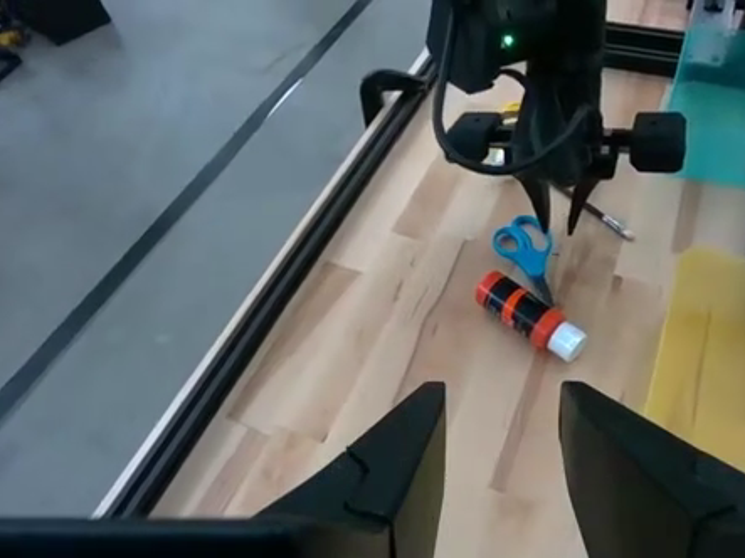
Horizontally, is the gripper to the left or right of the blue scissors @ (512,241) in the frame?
left
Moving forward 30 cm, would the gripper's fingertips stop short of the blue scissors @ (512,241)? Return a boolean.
True
